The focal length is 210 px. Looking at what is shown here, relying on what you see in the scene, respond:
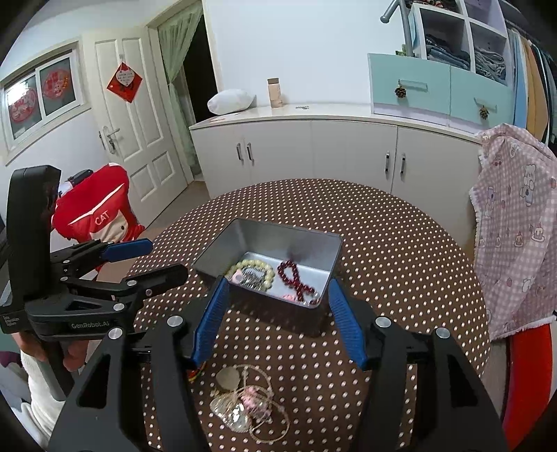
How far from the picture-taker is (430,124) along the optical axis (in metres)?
0.647

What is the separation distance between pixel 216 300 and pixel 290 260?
194 mm

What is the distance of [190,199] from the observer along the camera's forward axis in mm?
1994

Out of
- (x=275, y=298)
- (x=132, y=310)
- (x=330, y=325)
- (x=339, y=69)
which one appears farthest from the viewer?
(x=339, y=69)

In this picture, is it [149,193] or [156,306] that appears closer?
[156,306]

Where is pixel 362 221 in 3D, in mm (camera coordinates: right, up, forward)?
(140, 9, 338)

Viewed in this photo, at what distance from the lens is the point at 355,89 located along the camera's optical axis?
1036mm

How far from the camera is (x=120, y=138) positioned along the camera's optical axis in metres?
1.301

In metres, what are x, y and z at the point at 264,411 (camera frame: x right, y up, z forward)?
(-0.012, -0.165, 0.139)

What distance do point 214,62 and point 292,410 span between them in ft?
6.147

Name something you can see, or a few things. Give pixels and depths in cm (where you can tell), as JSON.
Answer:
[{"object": "brown dotted table", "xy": [400, 243], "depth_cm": 28.4}, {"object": "silver tin box", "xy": [223, 247], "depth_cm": 26.3}, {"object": "dark red bead bracelet", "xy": [296, 278]}, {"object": "pale bead bracelet", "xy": [251, 264]}, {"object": "red bag", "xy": [97, 216], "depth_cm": 70.9}, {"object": "pink checked cloth", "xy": [515, 243]}]

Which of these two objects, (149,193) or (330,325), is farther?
(149,193)

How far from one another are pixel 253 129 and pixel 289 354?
1.014 meters

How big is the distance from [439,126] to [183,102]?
2.407 m

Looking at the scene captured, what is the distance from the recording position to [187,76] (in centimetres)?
183.8

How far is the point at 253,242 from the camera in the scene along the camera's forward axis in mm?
291

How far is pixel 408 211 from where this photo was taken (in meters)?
0.339

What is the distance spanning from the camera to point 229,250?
10.89 inches
